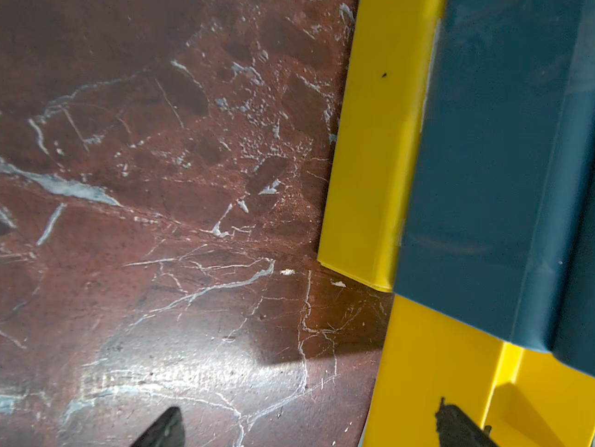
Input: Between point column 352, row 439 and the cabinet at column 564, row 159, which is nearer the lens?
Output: the cabinet at column 564, row 159
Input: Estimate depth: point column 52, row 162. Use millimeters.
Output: I'd say 154 millimeters.
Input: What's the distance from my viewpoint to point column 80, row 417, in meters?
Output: Its depth is about 0.17 meters.
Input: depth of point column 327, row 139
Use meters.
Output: It's 0.23 meters away.
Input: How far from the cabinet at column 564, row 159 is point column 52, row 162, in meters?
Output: It comes to 0.21 meters.
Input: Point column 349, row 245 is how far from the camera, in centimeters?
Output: It's roughly 19 centimeters from the lens.
